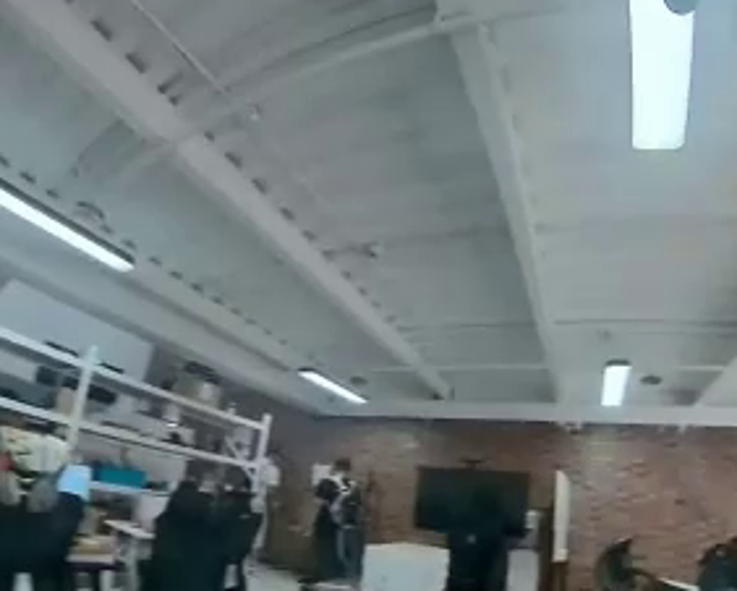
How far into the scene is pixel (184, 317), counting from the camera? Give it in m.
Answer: 4.20 m
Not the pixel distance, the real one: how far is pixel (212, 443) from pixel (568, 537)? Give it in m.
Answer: 4.16 m
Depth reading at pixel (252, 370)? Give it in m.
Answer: 4.89 m
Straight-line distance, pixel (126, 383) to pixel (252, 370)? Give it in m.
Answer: 1.95 m
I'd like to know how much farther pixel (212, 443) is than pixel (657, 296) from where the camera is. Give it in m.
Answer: 1.50 m
